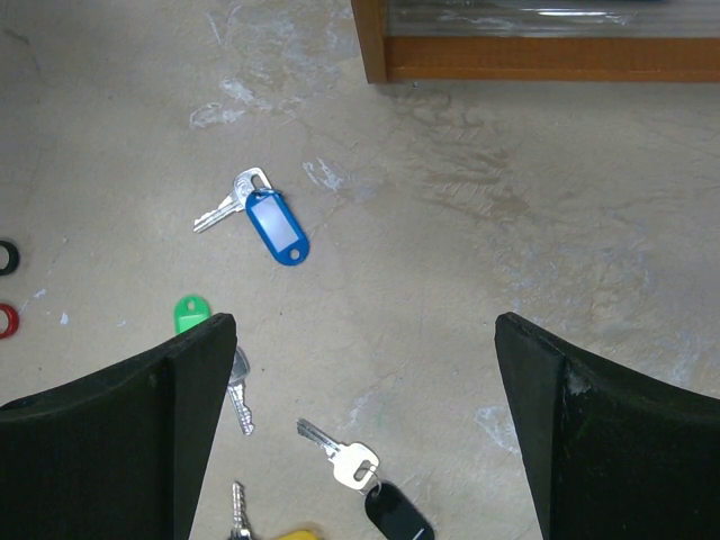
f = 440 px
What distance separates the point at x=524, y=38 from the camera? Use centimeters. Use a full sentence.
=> The camera is separated from the point at x=524, y=38 by 22.3 cm.
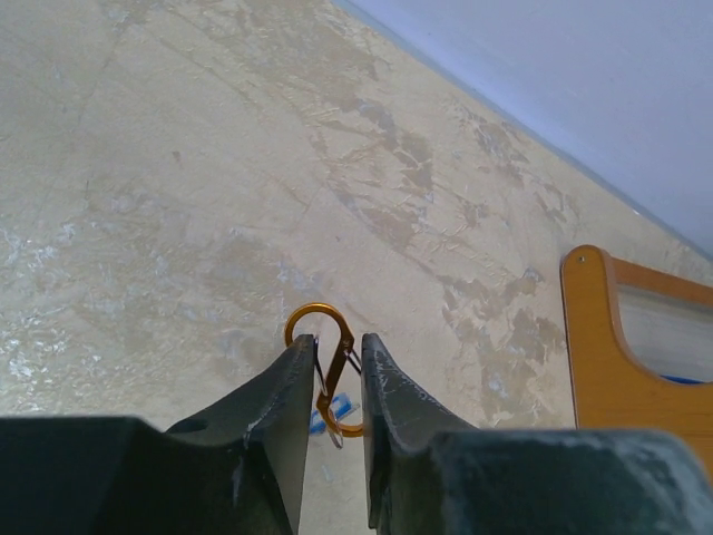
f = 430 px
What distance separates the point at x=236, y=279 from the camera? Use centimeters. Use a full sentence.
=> The camera is separated from the point at x=236, y=279 by 24.3 cm.
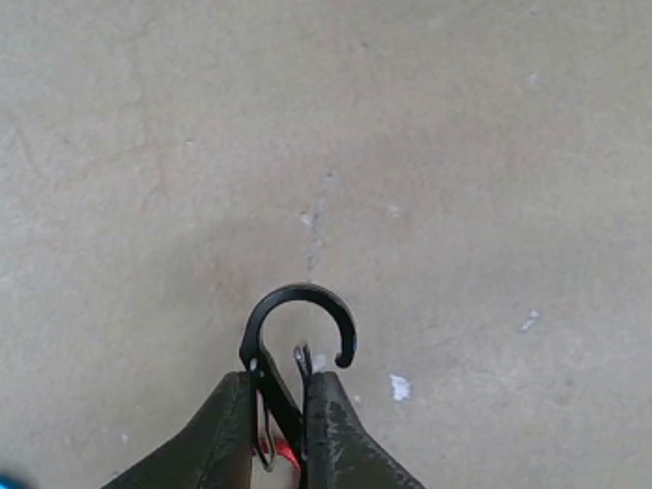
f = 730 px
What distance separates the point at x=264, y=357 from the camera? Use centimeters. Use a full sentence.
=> The camera is separated from the point at x=264, y=357 by 14.7 cm.
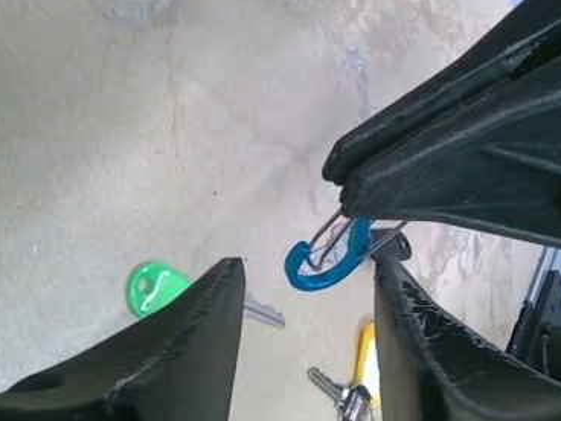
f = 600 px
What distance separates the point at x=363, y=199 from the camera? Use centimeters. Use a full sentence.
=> The camera is separated from the point at x=363, y=199 by 13.7 cm.
